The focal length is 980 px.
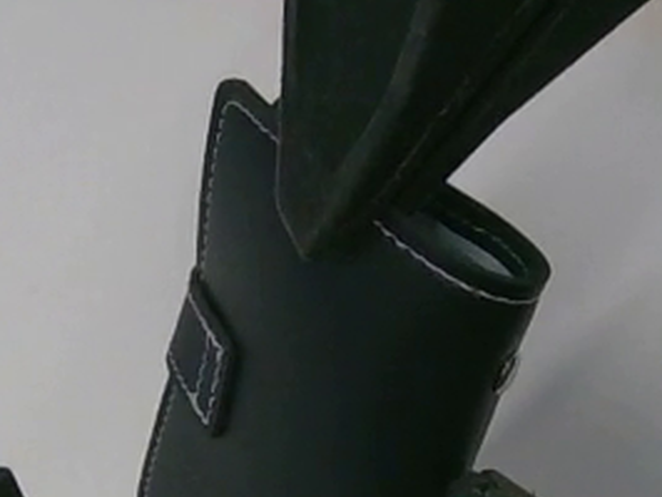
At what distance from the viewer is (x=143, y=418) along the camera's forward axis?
35.3 centimetres

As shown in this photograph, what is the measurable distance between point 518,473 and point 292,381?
0.495 ft

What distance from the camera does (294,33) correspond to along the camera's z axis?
14.4 cm

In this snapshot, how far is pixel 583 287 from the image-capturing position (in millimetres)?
320

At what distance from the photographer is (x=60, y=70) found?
48.2cm

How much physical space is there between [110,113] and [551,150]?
8.06 inches

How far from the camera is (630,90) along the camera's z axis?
1.167ft

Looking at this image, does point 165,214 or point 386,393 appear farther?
point 165,214

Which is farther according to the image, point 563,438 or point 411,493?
point 563,438

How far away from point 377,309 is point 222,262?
42mm

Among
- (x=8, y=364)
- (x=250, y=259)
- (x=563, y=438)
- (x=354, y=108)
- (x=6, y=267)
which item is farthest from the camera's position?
(x=6, y=267)

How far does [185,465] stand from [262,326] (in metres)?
0.05

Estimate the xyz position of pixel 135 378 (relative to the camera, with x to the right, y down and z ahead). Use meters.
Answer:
(-0.074, 0.049, 0.363)

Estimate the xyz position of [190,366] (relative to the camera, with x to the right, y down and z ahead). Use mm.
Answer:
(-28, 24, 191)

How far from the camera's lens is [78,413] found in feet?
1.19

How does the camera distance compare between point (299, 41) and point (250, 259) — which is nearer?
point (299, 41)

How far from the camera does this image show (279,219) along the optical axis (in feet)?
0.52

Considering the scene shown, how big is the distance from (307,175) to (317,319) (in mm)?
25

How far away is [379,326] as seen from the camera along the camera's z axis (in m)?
0.14

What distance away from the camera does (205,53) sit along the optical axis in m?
0.45

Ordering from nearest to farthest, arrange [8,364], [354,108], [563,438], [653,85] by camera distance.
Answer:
[354,108]
[563,438]
[653,85]
[8,364]

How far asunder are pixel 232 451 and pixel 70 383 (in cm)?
20.7

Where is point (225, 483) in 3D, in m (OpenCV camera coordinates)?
(-0.021, 0.047, 0.188)
